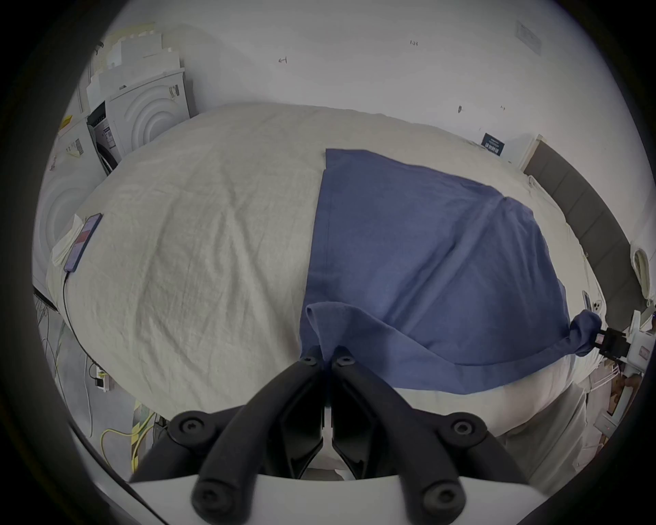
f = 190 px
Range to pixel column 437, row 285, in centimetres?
22.0 centimetres
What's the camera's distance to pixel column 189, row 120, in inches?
23.4 inches
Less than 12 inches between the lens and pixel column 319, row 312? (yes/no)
yes
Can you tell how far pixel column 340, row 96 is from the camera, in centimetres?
77.7 centimetres
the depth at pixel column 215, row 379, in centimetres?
14.3 centimetres
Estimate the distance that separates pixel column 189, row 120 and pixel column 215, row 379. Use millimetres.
1070 millimetres
